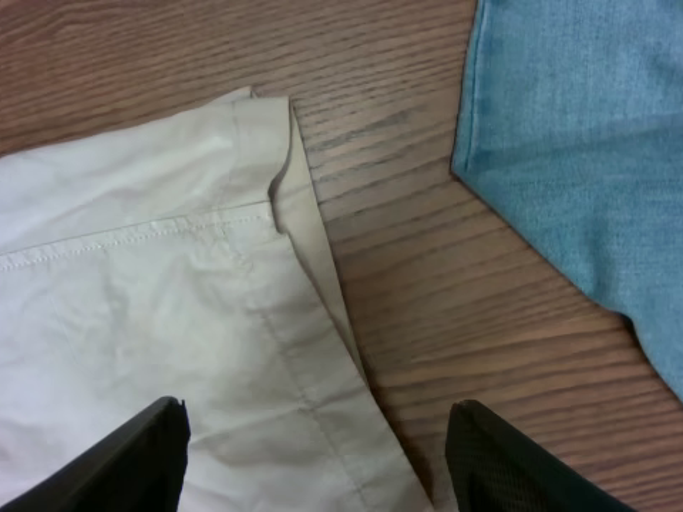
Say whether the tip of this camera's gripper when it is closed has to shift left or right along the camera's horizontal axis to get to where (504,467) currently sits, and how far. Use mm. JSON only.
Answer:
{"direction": "right", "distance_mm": 30}

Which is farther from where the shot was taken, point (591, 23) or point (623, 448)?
point (623, 448)

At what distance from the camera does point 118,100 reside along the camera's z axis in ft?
0.72

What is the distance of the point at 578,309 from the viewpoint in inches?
9.09

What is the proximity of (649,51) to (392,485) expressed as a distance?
0.775ft

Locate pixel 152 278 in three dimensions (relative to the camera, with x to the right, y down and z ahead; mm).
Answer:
(-95, 11, 226)

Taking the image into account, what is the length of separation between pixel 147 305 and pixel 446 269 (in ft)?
0.49

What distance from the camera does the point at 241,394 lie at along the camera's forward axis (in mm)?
231

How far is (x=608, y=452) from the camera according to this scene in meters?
0.24

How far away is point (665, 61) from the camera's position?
0.690 ft

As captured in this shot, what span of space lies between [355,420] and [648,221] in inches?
6.41

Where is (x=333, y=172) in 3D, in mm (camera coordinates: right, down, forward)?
(-4, -41, 225)

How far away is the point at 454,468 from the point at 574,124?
18.4cm

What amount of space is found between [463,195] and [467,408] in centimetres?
15.5

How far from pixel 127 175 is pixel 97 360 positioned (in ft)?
0.31

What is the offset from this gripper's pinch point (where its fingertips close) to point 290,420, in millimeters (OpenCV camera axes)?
(-20, 49, 137)

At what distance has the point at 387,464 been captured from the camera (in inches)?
9.21

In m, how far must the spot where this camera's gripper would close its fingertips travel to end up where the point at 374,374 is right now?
0.14

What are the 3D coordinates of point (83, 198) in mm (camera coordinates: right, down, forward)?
(-130, -29, 223)

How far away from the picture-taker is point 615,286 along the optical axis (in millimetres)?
213

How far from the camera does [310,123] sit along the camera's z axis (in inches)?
8.78

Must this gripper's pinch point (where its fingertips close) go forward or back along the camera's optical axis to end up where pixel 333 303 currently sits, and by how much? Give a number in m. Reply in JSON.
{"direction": "forward", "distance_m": 0.134}

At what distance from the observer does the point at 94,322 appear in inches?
8.95
